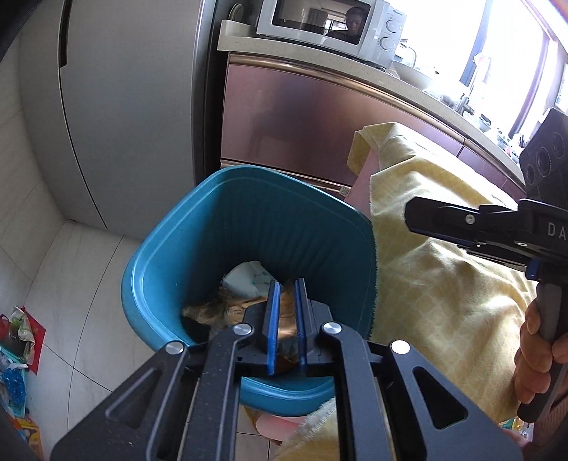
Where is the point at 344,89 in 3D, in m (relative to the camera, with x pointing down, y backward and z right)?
(-0.341, -0.442, 0.146)

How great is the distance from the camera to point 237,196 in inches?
9.54

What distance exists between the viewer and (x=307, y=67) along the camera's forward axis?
0.41 m

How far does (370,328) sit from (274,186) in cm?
16.9

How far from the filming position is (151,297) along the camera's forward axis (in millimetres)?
154

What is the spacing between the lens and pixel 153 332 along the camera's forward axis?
0.11m

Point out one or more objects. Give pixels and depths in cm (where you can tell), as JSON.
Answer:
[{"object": "brown crinkly wrapper", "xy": [288, 339]}, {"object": "teal plastic bin", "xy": [169, 260], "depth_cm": 18.5}]

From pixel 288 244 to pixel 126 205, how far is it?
0.72 meters

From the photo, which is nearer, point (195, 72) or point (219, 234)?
point (219, 234)

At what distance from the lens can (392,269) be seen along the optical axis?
149mm

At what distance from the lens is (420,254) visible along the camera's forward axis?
136 mm

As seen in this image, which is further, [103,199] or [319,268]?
[103,199]

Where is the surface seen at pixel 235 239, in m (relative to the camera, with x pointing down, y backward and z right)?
(0.011, -0.281, -0.062)

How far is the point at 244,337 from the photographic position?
7.5 cm

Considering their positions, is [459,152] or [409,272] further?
[459,152]

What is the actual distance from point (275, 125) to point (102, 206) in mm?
757

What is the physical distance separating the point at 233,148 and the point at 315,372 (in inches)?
24.68

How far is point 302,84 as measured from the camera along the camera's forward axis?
0.44 meters
